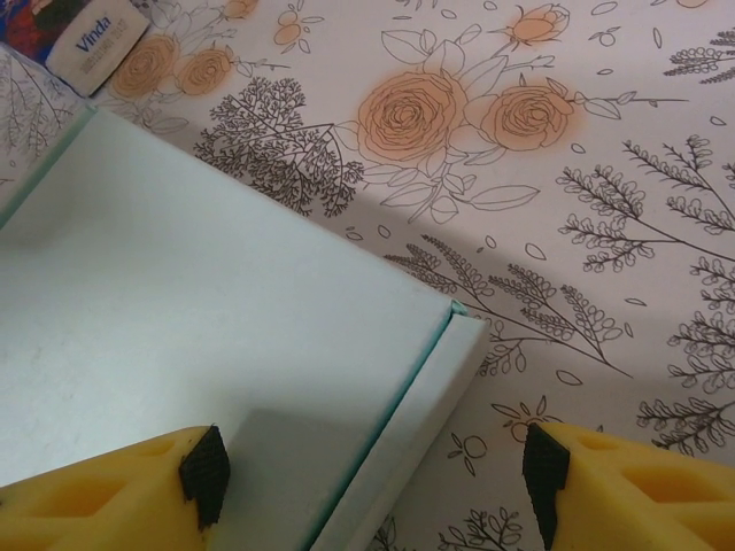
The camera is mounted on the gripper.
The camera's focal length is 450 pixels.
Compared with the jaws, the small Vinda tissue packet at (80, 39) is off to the left.
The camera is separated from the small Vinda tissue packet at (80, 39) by 0.207 metres.
